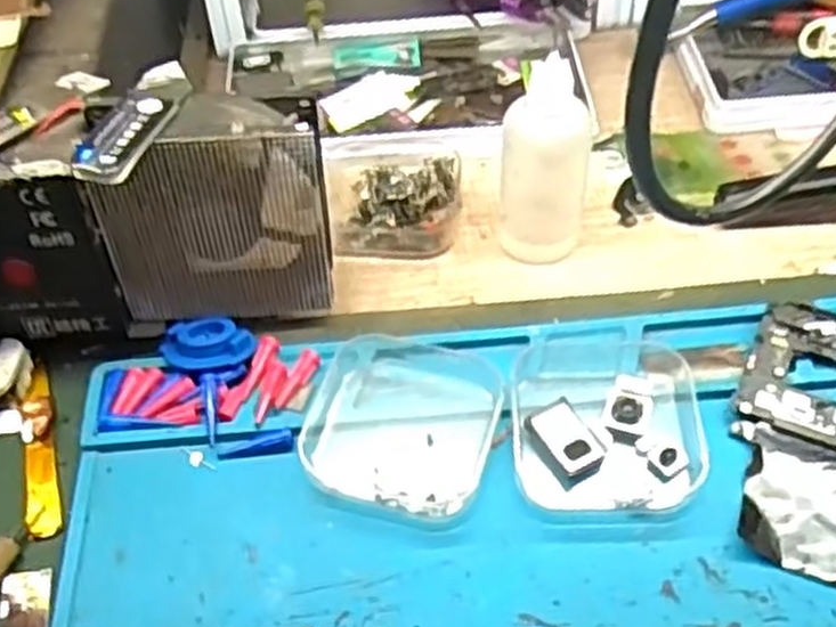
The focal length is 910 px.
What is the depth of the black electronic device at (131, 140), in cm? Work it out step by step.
Edges: (155, 93), (87, 182)
Actual size ~ 3.6 cm
Size in pixels = sqrt((155 - 87)**2 + (182 - 93)**2) = 112 px
Depth = focal length * actual size / size in pixels = 910 * 3.6 / 112 = 29.2 cm
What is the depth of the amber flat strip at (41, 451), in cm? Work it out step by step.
Edges: (36, 364), (46, 540)
Actual size ~ 6.5 cm
Size in pixels = sqrt((46 - 36)**2 + (540 - 364)**2) = 176 px
Depth = focal length * actual size / size in pixels = 910 * 6.5 / 176 = 33.6 cm
